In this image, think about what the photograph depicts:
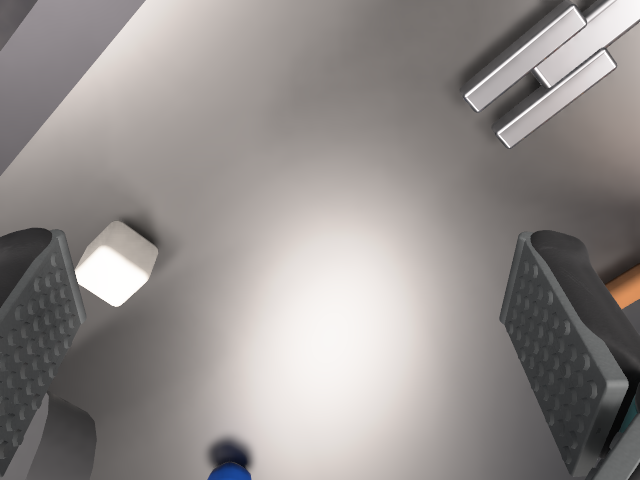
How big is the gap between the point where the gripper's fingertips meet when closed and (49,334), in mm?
52

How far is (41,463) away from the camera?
229 mm

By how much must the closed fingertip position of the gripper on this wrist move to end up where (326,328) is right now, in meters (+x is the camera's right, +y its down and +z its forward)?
(0.010, 0.043, 0.206)

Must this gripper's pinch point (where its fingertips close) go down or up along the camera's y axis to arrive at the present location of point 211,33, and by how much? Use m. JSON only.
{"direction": "up", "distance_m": 0.093}

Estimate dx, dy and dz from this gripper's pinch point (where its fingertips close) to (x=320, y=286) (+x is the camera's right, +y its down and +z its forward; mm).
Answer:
(6, 18, 189)

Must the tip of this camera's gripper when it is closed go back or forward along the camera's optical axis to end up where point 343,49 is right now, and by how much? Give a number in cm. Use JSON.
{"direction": "forward", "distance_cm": 11.8}

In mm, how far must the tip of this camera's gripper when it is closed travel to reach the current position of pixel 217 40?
151

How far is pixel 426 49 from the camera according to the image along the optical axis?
0.25 m

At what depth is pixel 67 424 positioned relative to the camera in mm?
256

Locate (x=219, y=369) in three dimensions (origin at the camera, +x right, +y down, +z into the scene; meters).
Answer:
(-0.060, 0.077, 0.359)

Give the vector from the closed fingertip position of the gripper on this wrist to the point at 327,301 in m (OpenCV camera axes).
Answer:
(0.010, 0.026, 0.195)

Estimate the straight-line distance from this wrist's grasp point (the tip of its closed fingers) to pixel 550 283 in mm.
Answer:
54

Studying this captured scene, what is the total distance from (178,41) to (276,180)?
0.249 ft

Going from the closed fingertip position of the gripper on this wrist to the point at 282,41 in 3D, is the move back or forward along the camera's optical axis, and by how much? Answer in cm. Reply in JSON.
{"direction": "forward", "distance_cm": 11.6}

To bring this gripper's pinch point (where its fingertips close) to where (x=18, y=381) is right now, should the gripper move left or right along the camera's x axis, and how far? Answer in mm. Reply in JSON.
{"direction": "left", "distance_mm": 49}

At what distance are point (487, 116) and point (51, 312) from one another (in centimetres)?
21.0

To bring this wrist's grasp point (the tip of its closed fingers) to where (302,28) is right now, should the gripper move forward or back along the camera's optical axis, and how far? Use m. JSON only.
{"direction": "forward", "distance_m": 0.113}

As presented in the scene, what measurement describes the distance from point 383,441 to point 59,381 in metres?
0.21

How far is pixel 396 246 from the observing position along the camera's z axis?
311mm

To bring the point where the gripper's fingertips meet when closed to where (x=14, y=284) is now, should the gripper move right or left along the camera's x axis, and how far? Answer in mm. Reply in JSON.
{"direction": "left", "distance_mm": 51}
